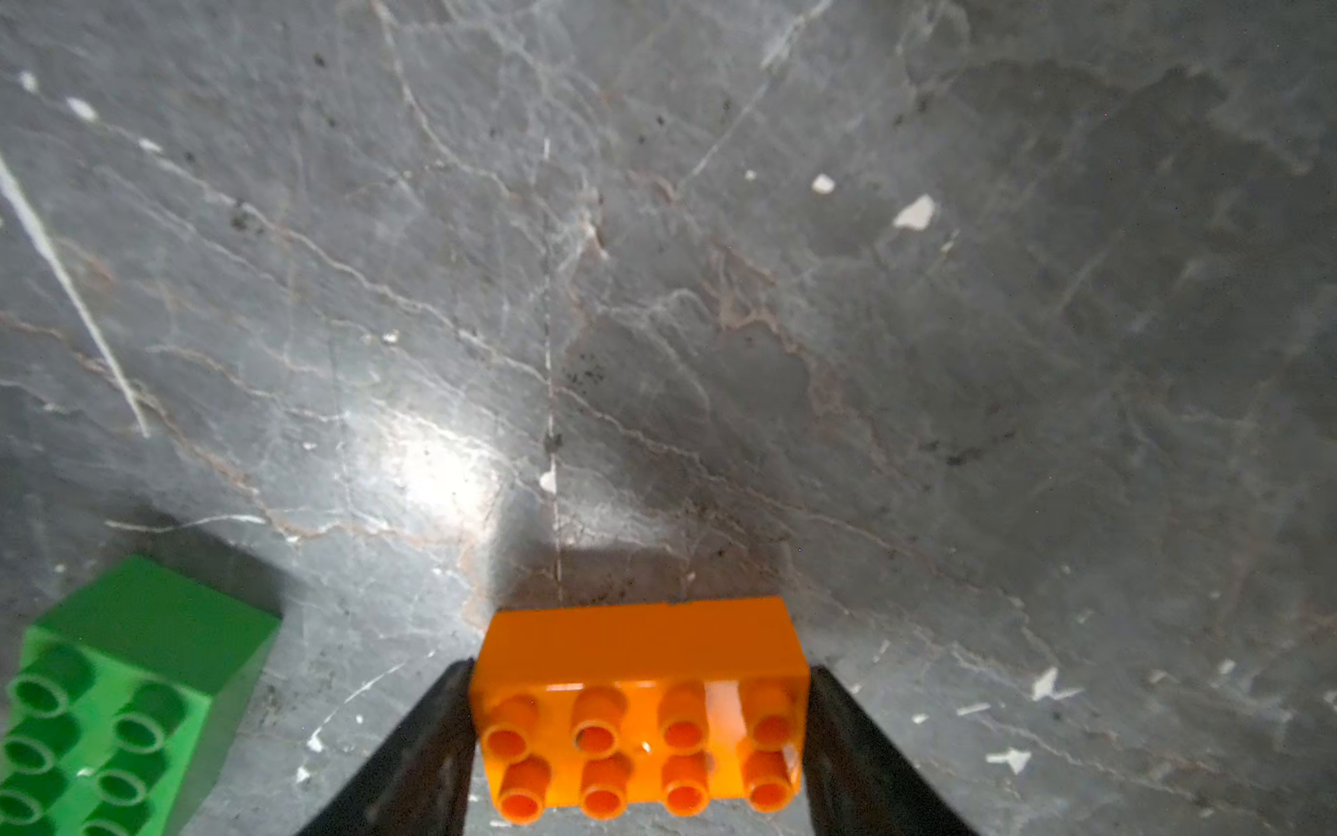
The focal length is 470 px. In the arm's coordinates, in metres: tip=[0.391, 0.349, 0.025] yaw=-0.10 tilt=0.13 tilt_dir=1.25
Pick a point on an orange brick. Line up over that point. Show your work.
Orange brick: pixel (641, 713)
Going straight down, the gripper lands at: (649, 686)
Error right in the picture ≈ -0.001 m
Error up in the picture ≈ 0.004 m
Picture right, in the arm's axes = (cos(yaw), sin(yaw)) = (cos(-0.10), sin(-0.10)) = (0.995, -0.100)
Picture up, in the arm's axes = (-sin(yaw), cos(yaw)) = (0.100, 0.995)
Move = error right × picture right + error up × picture up = -0.001 × (0.995, -0.100) + 0.004 × (0.100, 0.995) = (-0.001, 0.004) m
Target = tip + move = (0.391, 0.349) + (-0.001, 0.004) = (0.390, 0.353) m
Distance to move = √((-0.001)² + 0.004²) = 0.004 m
Lined up already (within 0.02 m)? 0.004 < 0.02, so yes
